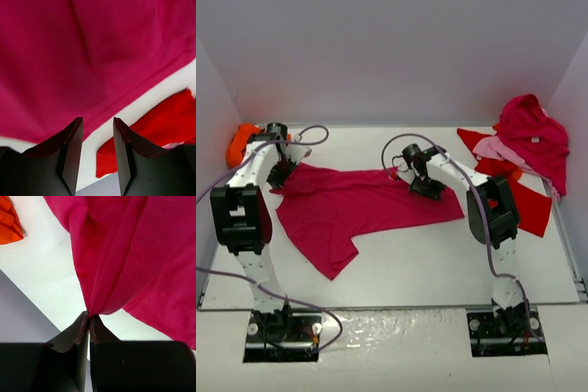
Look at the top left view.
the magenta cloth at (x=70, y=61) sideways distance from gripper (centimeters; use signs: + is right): -2.1
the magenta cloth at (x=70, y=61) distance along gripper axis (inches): 0.9
